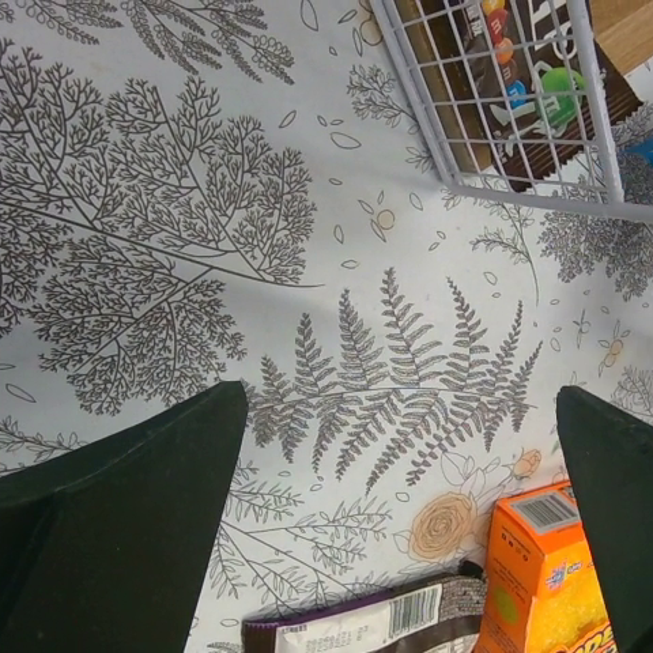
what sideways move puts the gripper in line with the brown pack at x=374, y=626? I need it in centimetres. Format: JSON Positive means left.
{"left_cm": 1.2}
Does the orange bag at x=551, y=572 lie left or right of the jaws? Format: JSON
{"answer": "right"}
